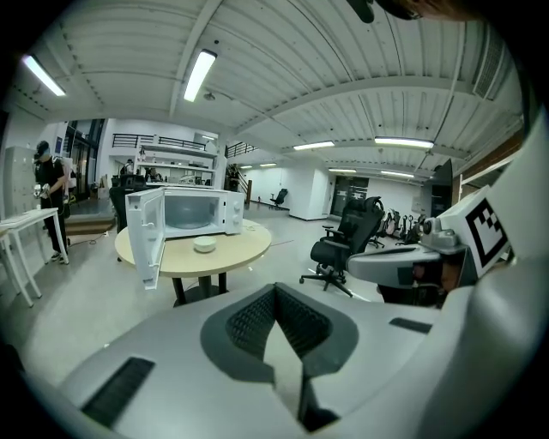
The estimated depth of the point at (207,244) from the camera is 0.52 meters.
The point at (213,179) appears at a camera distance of 3.51 meters.
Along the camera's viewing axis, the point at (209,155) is 3.08 meters out.
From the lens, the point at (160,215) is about 0.47 meters away.
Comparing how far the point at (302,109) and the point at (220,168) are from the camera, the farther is the point at (220,168).
